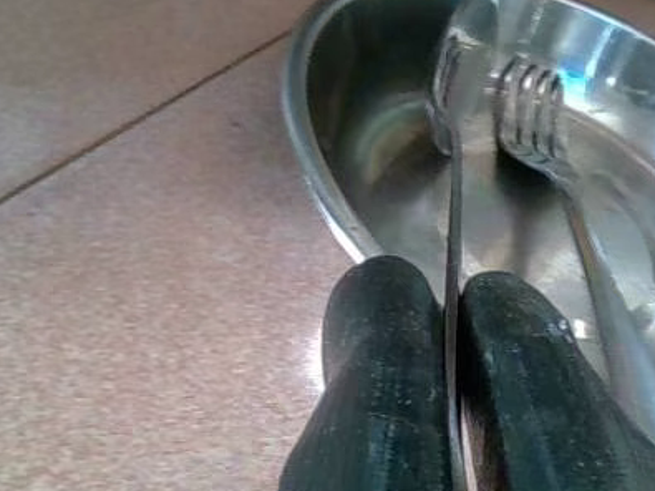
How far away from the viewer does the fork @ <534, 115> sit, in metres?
0.206
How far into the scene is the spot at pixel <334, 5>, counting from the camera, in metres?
0.174
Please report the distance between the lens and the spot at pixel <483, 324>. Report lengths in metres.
0.081
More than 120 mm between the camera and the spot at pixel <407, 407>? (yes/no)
No.
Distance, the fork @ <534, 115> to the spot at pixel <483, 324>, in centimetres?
14.3
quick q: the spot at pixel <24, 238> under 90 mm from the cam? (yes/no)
No.
